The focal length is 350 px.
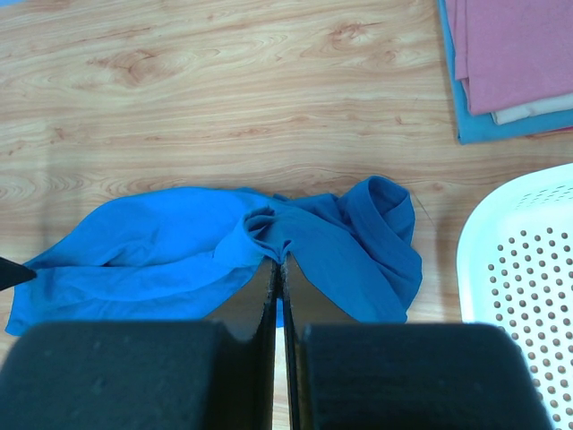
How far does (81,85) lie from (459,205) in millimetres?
564

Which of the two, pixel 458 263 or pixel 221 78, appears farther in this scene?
pixel 221 78

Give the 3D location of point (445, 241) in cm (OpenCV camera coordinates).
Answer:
(16.6, 2.9, 35.2)

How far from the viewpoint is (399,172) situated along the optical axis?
372 mm

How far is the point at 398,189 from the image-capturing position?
0.353 metres

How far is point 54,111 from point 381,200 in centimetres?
53.1

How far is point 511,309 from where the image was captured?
325 mm

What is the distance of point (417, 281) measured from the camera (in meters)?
0.338

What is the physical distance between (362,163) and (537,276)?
20.0 centimetres

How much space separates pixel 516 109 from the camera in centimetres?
29.6

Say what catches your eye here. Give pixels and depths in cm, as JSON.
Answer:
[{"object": "cloth", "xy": [179, 252], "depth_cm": 43.1}]

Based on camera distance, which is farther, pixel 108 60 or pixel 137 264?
pixel 108 60

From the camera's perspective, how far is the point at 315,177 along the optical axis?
40.2cm

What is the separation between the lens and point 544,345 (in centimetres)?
31.4

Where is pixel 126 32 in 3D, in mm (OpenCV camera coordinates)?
(-234, -271, 514)

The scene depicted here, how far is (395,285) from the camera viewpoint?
13.34 inches

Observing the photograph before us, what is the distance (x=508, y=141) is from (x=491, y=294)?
150 millimetres

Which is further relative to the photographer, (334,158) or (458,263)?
(334,158)
